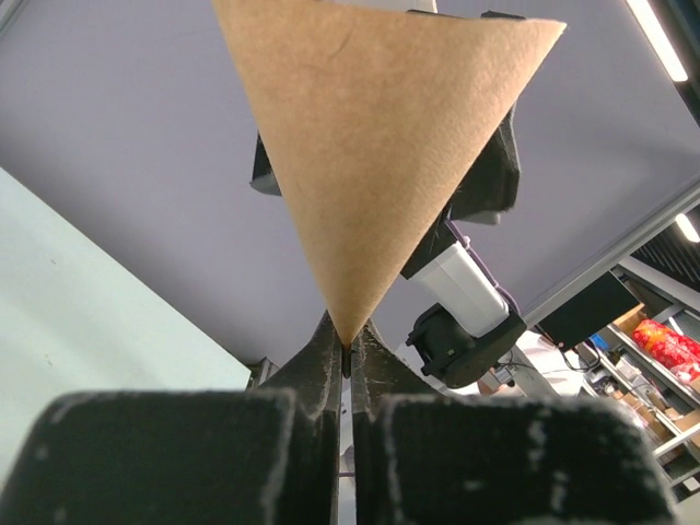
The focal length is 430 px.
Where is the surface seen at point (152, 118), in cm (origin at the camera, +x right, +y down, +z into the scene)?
(-35.4, -25.8, 74.5)

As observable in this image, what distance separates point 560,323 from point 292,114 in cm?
108.0

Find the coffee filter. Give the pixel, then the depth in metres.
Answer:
(373, 142), 0.094 metres

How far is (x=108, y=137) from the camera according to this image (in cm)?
75.3

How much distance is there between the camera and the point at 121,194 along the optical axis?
0.789 m

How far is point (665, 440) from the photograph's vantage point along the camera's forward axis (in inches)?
137.24

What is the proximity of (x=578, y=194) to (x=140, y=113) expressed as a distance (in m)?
0.823

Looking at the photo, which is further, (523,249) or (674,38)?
(674,38)

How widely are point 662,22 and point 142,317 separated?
7.812ft

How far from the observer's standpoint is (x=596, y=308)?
3.270 ft

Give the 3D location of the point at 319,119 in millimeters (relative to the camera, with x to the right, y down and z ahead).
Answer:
(-7, -31, 92)

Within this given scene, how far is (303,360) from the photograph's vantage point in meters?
0.097

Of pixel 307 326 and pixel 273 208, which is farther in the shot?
pixel 307 326

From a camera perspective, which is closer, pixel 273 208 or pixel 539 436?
pixel 539 436

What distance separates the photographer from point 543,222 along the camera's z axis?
2.761ft

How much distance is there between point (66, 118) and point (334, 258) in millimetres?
845

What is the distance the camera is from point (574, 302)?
999 mm

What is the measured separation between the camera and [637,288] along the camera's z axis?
478.7cm
